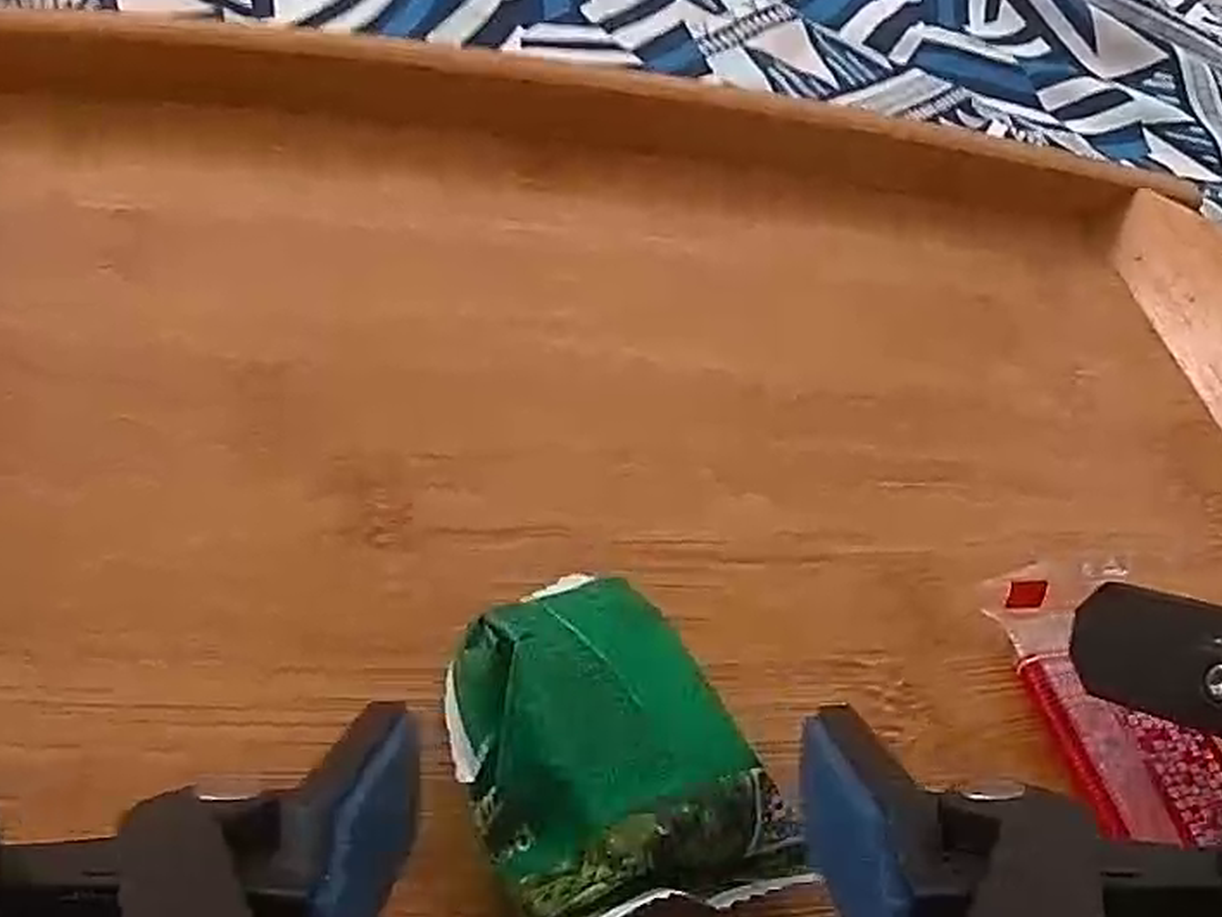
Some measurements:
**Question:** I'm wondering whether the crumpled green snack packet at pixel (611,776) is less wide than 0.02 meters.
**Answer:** no

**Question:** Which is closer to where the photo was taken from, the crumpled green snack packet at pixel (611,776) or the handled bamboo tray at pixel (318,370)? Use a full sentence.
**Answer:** In the comparison between the crumpled green snack packet at pixel (611,776) and the handled bamboo tray at pixel (318,370), the closer to the camera is the crumpled green snack packet.

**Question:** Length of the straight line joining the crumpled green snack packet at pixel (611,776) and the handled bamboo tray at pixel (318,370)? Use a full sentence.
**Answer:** As the crow flies, the crumpled green snack packet at pixel (611,776) to the handled bamboo tray at pixel (318,370) is 0.113 meters.

